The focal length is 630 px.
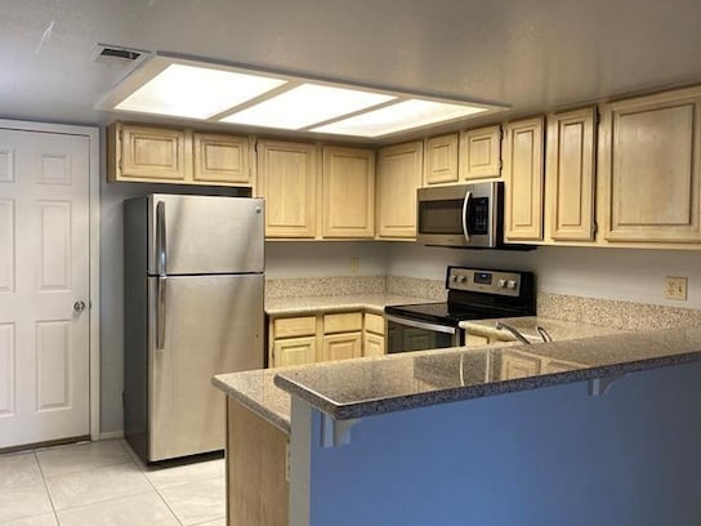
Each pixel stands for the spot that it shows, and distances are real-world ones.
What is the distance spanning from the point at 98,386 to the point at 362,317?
1.82 m

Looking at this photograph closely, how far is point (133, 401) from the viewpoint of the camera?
3.93 m

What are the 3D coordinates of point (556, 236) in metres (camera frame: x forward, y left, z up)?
(3.31, -1.09, 0.14)

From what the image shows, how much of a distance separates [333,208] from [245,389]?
260 centimetres

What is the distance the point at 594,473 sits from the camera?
2.07m

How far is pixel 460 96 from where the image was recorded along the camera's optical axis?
2894mm

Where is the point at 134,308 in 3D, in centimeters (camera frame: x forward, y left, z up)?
(388, 134, -28)

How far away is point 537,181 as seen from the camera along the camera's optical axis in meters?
3.38

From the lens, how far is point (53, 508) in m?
3.12

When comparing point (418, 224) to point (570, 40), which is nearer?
point (570, 40)

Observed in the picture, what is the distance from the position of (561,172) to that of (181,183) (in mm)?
2239

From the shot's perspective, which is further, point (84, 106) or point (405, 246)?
point (405, 246)

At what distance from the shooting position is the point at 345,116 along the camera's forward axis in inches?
132

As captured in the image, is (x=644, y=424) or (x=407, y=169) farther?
(x=407, y=169)

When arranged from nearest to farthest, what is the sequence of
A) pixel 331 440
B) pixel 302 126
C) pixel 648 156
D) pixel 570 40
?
pixel 331 440, pixel 570 40, pixel 648 156, pixel 302 126

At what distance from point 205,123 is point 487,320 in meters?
2.00

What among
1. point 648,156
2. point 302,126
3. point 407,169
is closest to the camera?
point 648,156

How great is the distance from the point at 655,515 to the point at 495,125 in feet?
7.20

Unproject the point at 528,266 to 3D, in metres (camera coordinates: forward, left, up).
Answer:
(3.93, -1.12, -0.02)

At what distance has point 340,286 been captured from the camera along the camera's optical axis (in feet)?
16.3

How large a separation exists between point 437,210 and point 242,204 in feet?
4.06

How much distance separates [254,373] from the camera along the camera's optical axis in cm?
224

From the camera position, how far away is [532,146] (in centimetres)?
341
